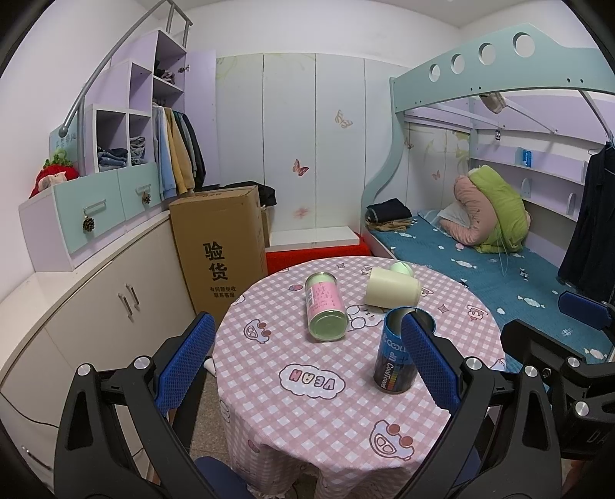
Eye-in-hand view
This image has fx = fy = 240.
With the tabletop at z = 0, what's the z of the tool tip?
21.1 centimetres
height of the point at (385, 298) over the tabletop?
3.7 centimetres
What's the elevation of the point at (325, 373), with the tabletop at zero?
0.0 centimetres
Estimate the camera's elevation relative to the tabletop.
29.2 centimetres
